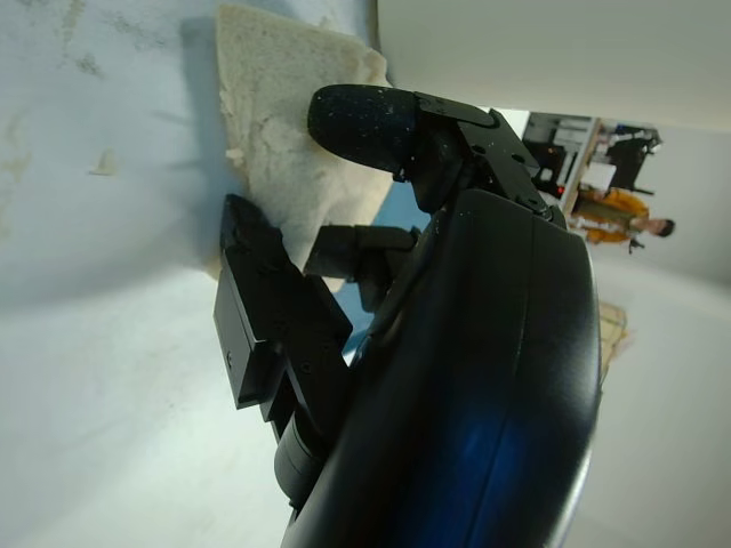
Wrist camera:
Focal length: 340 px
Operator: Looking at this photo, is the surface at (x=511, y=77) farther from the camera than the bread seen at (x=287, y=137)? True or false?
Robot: True.
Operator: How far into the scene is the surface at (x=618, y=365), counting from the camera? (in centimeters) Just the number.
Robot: 295.7
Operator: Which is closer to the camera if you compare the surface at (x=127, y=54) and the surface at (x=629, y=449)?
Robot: surface at (x=127, y=54)
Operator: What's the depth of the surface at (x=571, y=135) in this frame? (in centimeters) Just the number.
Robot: 324.8
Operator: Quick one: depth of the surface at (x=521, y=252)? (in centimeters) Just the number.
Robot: 6.2
